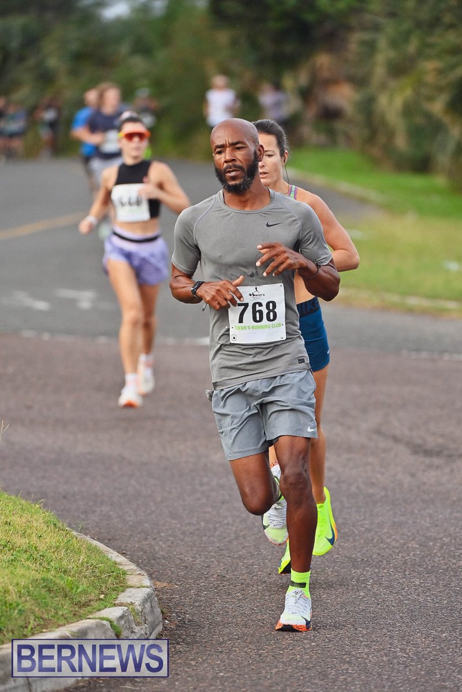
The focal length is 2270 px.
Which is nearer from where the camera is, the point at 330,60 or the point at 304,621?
the point at 304,621

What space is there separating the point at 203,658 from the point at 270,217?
1.94 metres

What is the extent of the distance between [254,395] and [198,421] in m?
8.06

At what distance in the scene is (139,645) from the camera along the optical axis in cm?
887

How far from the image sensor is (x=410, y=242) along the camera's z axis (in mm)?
37281

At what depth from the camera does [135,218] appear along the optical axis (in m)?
18.3

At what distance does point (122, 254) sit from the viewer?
18.2 meters

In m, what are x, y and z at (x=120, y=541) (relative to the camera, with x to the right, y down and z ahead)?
(-0.58, 1.03, 11.96)

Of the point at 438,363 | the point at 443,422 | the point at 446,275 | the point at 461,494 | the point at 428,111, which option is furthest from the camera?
the point at 428,111

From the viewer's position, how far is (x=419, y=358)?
2212 cm

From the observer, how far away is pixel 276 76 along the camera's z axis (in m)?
74.9

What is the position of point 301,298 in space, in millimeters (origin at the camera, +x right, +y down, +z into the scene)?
(336, -228, 10883)

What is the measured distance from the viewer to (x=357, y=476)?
14695 mm

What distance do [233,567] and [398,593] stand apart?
1116 millimetres

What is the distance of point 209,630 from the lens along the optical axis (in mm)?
9414

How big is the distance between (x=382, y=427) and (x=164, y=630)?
25.7ft

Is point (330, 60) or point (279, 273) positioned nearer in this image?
point (279, 273)

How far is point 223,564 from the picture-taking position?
11.3 meters

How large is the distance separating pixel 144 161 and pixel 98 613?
9950mm

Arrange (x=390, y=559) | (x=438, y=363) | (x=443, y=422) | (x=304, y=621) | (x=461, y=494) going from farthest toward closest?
(x=438, y=363) > (x=443, y=422) > (x=461, y=494) > (x=390, y=559) > (x=304, y=621)

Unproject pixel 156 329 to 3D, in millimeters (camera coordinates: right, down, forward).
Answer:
(-840, -186, 25703)

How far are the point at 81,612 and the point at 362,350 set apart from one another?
47.2 ft

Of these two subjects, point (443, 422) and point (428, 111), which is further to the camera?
point (428, 111)
